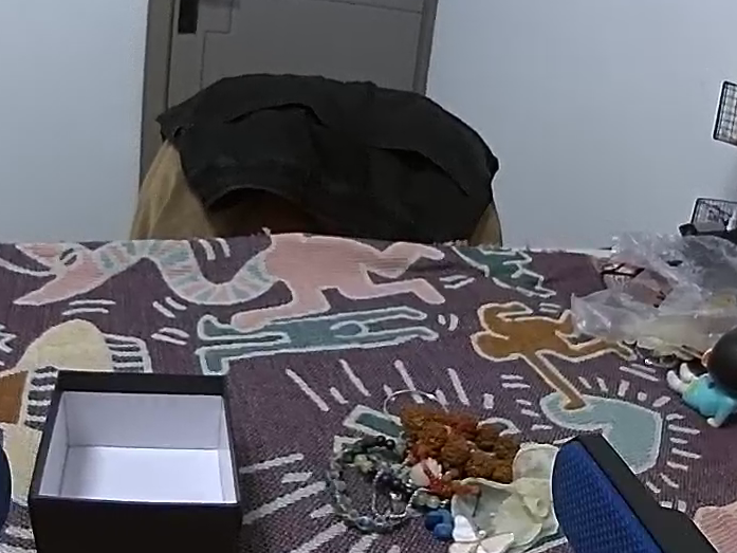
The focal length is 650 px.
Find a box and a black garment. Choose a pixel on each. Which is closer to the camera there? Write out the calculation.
Box: pixel (133, 483), depth ≈ 36.7 cm
Black garment: pixel (368, 159), depth ≈ 89.7 cm
Depths: 36.7 < 89.7
Answer: box
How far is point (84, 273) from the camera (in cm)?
61.6
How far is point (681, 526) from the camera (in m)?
0.078
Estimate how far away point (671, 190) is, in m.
1.087
